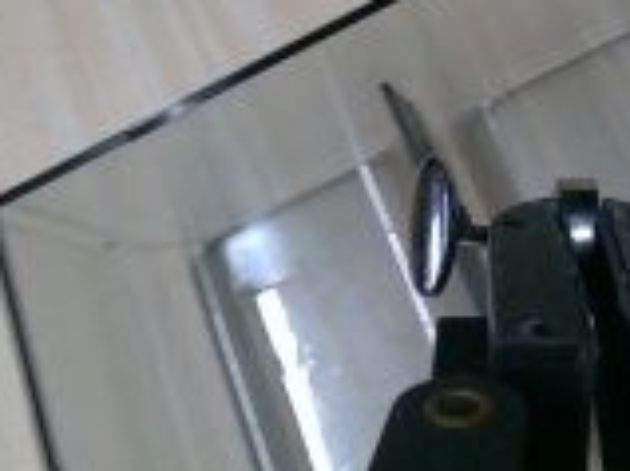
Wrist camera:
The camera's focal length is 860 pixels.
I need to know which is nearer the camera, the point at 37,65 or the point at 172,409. The point at 172,409
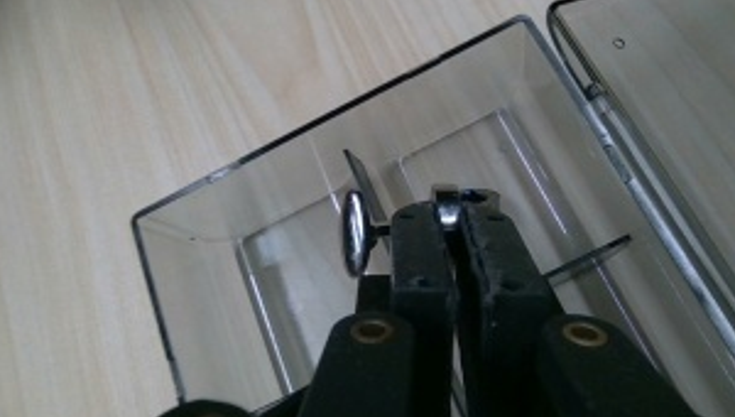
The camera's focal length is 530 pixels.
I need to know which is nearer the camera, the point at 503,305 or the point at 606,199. The point at 503,305
